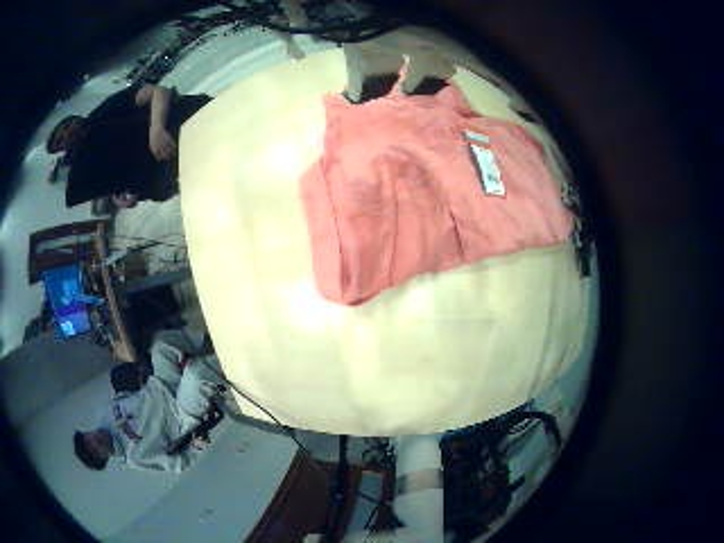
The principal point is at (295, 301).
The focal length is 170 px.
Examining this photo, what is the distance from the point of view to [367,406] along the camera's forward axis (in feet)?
0.815

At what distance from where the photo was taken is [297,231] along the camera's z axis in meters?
0.217

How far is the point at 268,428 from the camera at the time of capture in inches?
61.18

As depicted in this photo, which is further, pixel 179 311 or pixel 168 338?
pixel 179 311

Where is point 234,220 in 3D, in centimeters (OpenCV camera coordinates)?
(-10.0, -13.0, 24.8)

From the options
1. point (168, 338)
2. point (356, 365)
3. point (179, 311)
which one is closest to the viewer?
point (356, 365)

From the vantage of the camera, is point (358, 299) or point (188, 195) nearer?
point (358, 299)

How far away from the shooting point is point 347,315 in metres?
0.223

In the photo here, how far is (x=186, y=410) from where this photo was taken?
2.269ft

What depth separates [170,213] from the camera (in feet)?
4.455

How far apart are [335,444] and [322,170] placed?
802 millimetres

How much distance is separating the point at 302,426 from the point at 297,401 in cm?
8.5

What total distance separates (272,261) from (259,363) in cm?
19.3

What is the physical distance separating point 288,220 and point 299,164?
0.082 m

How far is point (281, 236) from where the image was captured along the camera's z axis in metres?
0.227

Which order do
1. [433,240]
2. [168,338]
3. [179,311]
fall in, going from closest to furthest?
[433,240] < [168,338] < [179,311]

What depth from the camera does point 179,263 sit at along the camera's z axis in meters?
1.461

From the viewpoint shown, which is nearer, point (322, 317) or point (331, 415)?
point (322, 317)

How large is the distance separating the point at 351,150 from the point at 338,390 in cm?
33.2

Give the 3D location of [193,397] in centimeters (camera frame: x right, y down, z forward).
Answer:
(-51.1, 47.9, 69.1)

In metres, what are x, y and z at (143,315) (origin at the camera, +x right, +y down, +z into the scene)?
(-1.599, 0.152, 1.390)

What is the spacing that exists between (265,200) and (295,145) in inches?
3.57

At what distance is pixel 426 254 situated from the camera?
0.470 feet
